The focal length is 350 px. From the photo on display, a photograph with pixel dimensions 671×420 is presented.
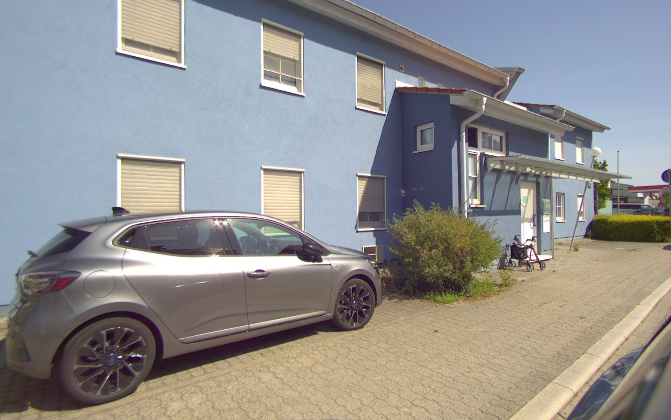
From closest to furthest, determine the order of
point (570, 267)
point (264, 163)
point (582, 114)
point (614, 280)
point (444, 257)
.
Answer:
point (444, 257), point (264, 163), point (614, 280), point (570, 267), point (582, 114)

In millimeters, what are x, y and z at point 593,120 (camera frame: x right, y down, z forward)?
(12657, -3960, 16746)

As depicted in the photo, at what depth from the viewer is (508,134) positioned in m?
9.29

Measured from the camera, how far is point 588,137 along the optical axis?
17.8 meters

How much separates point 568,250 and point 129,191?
13486 mm

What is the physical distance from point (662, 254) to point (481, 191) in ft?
24.5

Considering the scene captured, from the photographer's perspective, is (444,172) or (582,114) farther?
(582,114)

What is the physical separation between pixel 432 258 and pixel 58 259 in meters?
5.11

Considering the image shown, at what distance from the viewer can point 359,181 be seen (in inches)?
320

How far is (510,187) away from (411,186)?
2.73 metres

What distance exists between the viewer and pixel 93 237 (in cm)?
278

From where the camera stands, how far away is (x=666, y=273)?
26.1 ft

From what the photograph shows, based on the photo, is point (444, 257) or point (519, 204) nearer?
point (444, 257)

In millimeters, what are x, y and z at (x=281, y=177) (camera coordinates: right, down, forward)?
(-988, -535, 6921)

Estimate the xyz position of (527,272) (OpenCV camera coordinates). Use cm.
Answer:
(460, 149, 813)

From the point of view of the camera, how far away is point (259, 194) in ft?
21.6

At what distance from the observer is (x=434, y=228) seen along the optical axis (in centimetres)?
594

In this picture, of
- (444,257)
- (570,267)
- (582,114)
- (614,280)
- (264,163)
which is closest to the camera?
(444,257)

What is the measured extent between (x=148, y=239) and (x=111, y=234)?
0.27m

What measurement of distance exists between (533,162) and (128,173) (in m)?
9.19

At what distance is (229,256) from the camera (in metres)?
4.85

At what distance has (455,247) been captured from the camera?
5.81 m

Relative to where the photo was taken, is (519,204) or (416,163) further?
(519,204)
